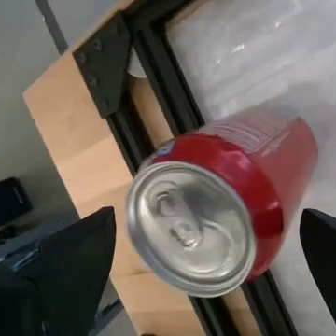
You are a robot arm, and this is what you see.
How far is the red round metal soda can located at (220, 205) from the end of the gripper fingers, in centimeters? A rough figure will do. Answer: The fingertips are 1 cm from the red round metal soda can located at (220, 205).
